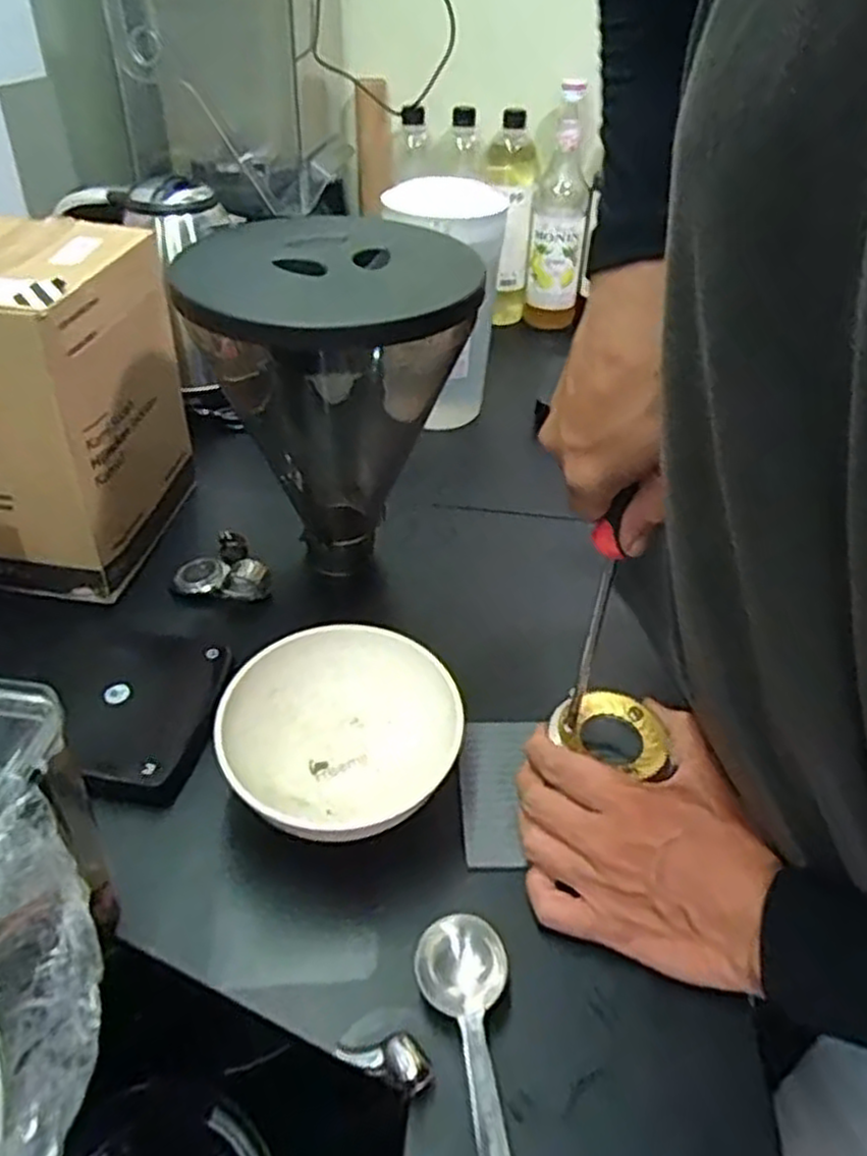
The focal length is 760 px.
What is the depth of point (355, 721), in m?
0.453
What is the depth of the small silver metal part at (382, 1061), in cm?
35.5
